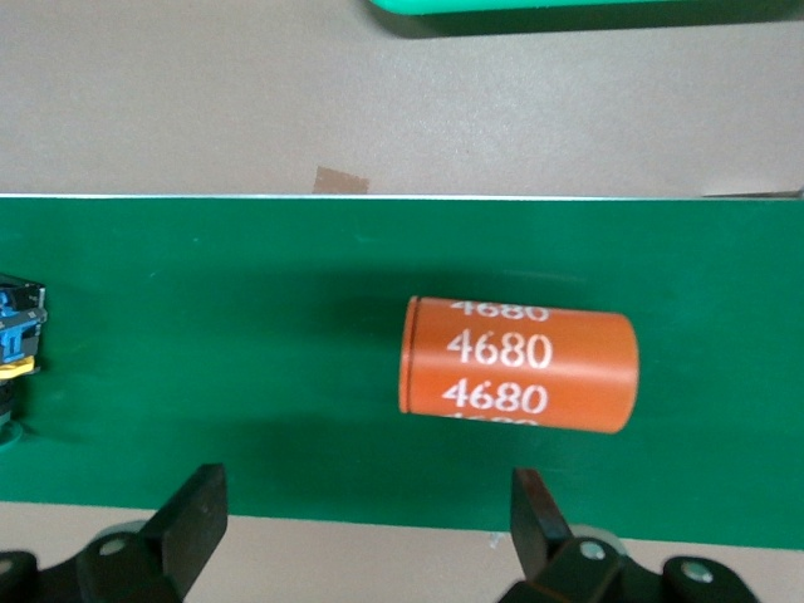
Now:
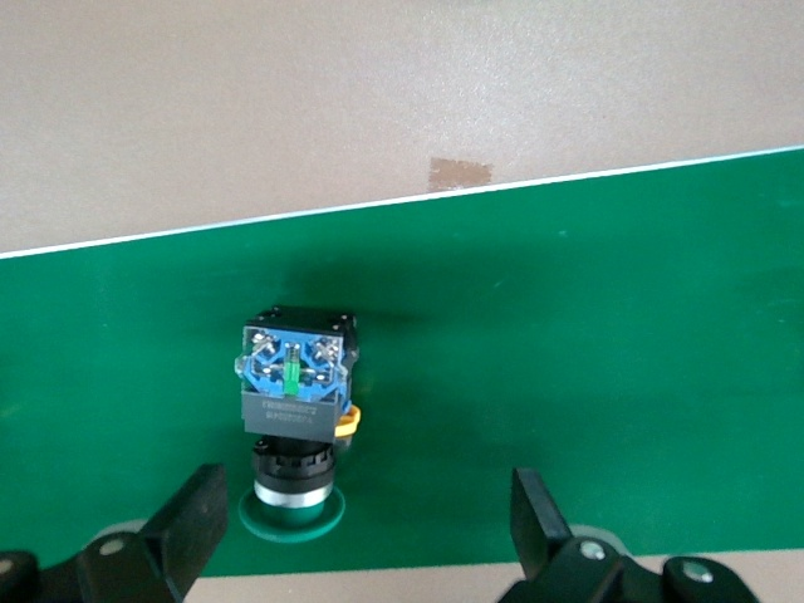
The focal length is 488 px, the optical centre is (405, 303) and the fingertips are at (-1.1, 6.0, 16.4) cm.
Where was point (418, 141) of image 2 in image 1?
[309, 150]
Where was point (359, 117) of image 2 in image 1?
[260, 122]
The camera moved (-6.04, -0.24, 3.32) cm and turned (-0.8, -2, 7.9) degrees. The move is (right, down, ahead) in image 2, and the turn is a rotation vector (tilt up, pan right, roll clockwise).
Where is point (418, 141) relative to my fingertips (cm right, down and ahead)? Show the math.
Match in image 1: (309, 150)
Lens distortion: small
With the camera's turn undone = (309, 150) rotated by (0.8, 2, -7.9) degrees = (306, 157)
Disparity in x = 306 - 418 = -112 px
Pixels from centre = 306 - 405 = -99 px
Depth = (focal length · move right - pixels from centre · move ahead) / disparity = (488 · (-6.04) - (-99) · 3.32) / (-112) = (-2947.52 - (-328.68)) / (-112) = -2618.84 / (-112) = 23.4 cm
Right of the camera = (x - centre x) · depth / focal length = (418 - 405) · 23.4 / 488 = 0.6 cm
Down from the camera = (y - centre y) · depth / focal length = (141 - 303) · 23.4 / 488 = -7.8 cm
Offset = (right, down, depth) - fingertips = (0.6, -7.8, 23.4) - (-1.1, 6.0, 16.4) = (1.7, -13.8, 7.0) cm
Is that point where the fingertips would close? no
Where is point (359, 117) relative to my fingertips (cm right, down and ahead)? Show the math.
Match in image 1: (260, 122)
Lens distortion: small
With the camera's turn undone = (260, 122) rotated by (0.8, 2, -7.9) degrees = (254, 137)
Disparity in x = 254 - 359 = -105 px
Pixels from centre = 254 - 405 = -151 px
Depth = (focal length · move right - pixels from centre · move ahead) / disparity = (488 · (-6.04) - (-151) · 3.32) / (-105) = (-2947.52 - (-501.32)) / (-105) = -2446.2 / (-105) = 23.3 cm
Right of the camera = (x - centre x) · depth / focal length = (359 - 405) · 23.3 / 488 = -2.2 cm
Down from the camera = (y - centre y) · depth / focal length = (117 - 303) · 23.3 / 488 = -8.9 cm
Offset = (right, down, depth) - fingertips = (-2.2, -8.9, 23.3) - (-1.1, 6.0, 16.4) = (-1.1, -14.9, 6.9) cm
Is that point where the fingertips would close? no
